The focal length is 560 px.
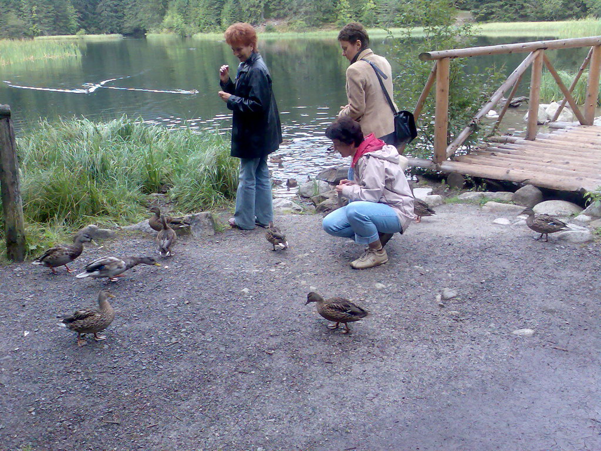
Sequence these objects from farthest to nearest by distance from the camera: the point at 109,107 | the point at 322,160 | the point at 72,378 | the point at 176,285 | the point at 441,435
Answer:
the point at 109,107
the point at 322,160
the point at 176,285
the point at 72,378
the point at 441,435

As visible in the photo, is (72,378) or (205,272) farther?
(205,272)

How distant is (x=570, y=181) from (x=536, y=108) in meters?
2.81

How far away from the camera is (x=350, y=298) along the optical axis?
4.35 meters

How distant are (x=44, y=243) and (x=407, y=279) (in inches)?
139

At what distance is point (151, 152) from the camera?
836 cm

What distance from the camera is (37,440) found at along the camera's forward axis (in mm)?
2924

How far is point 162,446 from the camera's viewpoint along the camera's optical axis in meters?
2.88

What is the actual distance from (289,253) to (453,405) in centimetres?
256

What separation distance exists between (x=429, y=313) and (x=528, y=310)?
73cm

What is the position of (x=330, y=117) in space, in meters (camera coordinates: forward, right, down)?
(16.20, 0.86, -3.12)

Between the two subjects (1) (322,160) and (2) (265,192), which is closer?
(2) (265,192)

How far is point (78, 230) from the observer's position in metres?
6.15

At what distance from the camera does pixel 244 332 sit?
3938mm

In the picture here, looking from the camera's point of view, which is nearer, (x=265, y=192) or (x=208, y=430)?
(x=208, y=430)

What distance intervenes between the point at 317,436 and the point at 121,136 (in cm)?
781

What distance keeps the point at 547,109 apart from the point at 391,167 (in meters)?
12.2

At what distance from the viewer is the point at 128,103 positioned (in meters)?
19.2

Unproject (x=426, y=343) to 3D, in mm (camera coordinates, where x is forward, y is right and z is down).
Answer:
(3730, 840, 789)

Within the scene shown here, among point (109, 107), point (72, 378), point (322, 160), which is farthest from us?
point (109, 107)

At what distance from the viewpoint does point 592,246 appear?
5.10m

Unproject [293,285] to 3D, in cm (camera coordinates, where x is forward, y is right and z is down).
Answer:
(465, -6, 50)

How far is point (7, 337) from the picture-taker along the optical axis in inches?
155
